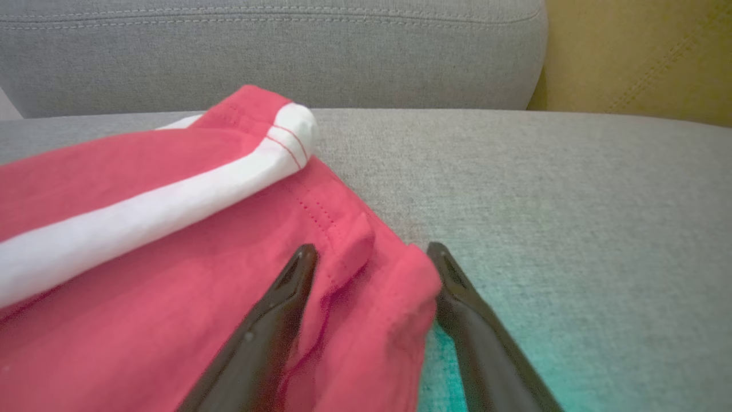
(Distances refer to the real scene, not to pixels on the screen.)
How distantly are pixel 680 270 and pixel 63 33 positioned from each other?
16.36 inches

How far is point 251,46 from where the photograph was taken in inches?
9.02

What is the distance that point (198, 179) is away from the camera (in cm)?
9.4

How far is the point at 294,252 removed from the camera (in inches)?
3.92

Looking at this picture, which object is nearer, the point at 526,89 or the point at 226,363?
the point at 226,363

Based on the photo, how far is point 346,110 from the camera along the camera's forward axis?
15.6 cm

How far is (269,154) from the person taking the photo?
99 millimetres

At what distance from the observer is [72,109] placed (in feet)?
0.794

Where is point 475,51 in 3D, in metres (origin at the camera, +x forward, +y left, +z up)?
(0.255, -0.100, 0.163)

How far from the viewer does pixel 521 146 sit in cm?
14.2

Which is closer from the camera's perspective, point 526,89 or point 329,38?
point 329,38

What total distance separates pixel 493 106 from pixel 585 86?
10.8 centimetres

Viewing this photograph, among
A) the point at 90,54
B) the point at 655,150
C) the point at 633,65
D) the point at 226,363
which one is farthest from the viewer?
the point at 633,65

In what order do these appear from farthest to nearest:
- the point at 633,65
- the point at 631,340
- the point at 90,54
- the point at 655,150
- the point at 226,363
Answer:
1. the point at 633,65
2. the point at 90,54
3. the point at 655,150
4. the point at 631,340
5. the point at 226,363

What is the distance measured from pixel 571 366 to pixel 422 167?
0.301 feet

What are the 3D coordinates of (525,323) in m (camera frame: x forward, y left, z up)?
(0.092, -0.052, -0.031)

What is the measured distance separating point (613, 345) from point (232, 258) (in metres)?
0.133

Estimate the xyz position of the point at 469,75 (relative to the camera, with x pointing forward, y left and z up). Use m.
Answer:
(0.267, -0.098, 0.146)

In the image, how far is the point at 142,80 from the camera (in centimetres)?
23.5

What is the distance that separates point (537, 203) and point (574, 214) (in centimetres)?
1.5

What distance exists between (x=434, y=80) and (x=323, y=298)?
0.818 ft

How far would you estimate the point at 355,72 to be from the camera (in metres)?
0.250

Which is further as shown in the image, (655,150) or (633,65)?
(633,65)
